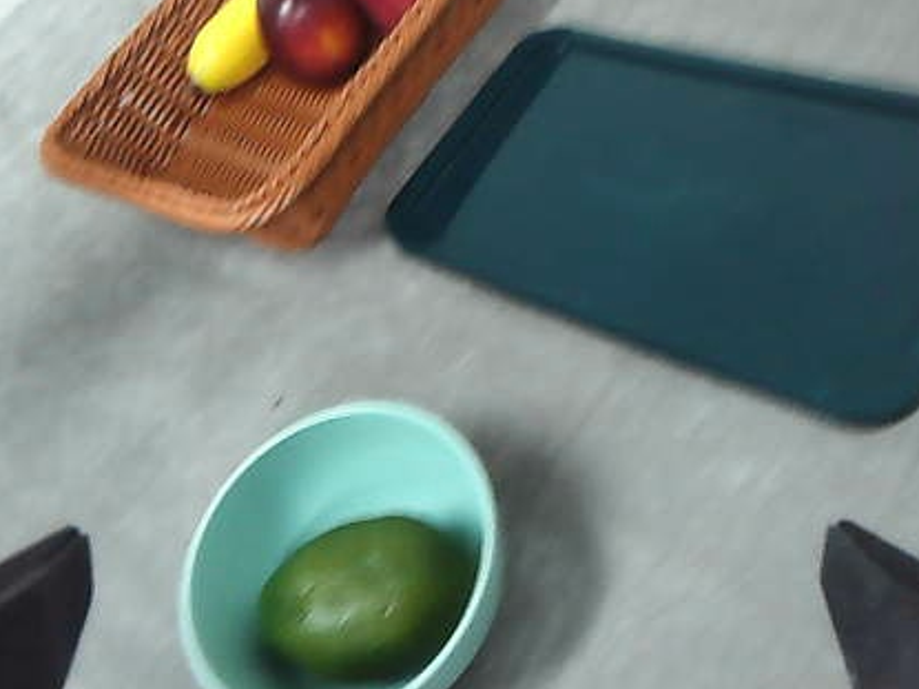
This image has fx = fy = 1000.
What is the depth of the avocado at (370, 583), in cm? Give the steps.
Physical size ≈ 6.1 cm
Opposite edges: (323, 677), (403, 519)
Size in pixels = √((403 − 323)² + (677 − 519)²) = 177 px
Depth = focal length × physical size / size in pixels = 1000 × 6.1 / 177 = 34.5 cm
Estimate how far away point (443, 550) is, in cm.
36.4
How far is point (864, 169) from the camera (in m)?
0.430
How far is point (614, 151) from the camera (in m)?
0.486
